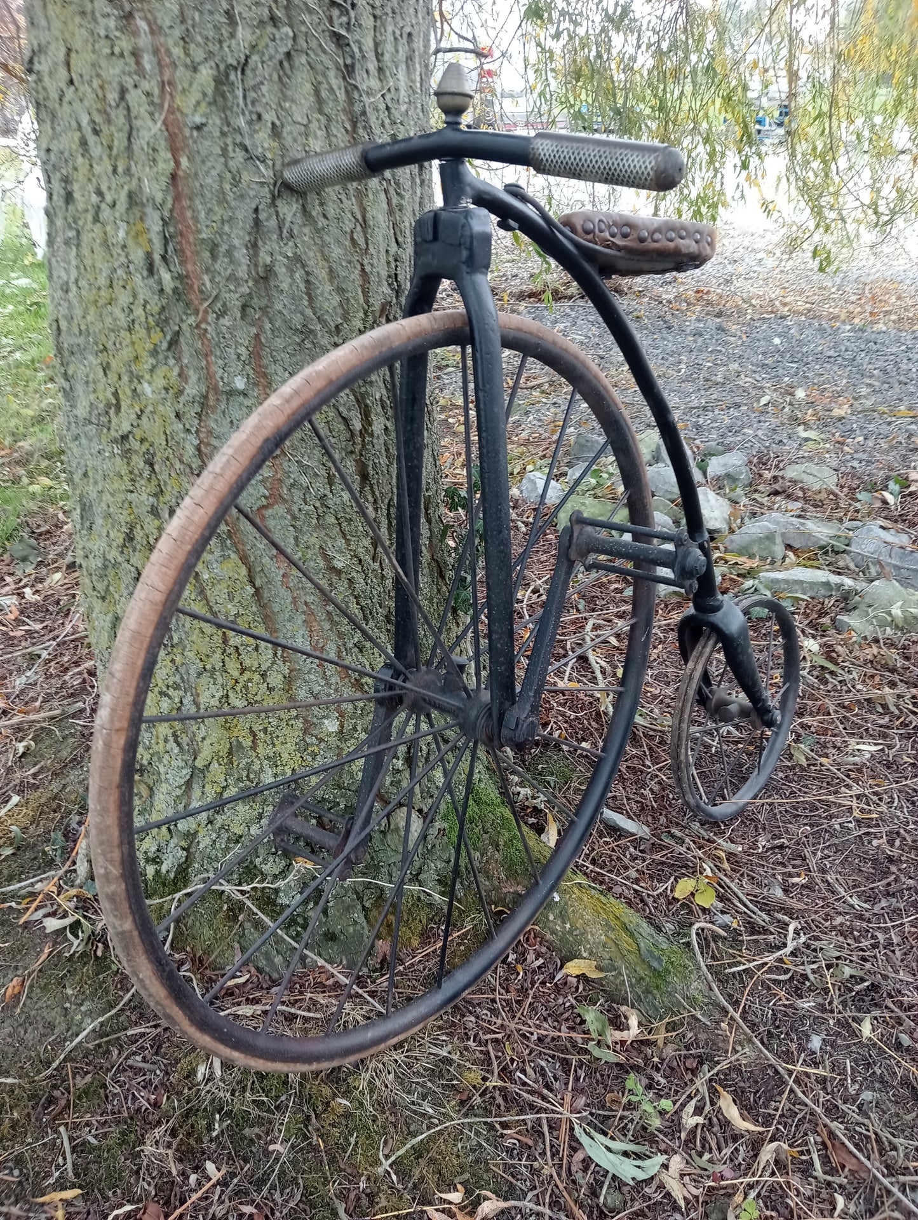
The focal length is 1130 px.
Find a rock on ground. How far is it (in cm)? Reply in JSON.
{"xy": [810, 583], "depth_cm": 172.8}
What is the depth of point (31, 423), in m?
2.185
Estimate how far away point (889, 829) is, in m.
1.350
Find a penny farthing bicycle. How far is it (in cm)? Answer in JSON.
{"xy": [412, 643], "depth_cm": 105.7}
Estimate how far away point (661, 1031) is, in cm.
114.9
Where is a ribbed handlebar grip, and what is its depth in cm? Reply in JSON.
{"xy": [607, 160], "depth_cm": 84.2}
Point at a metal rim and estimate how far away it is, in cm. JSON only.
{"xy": [157, 623], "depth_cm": 78.4}
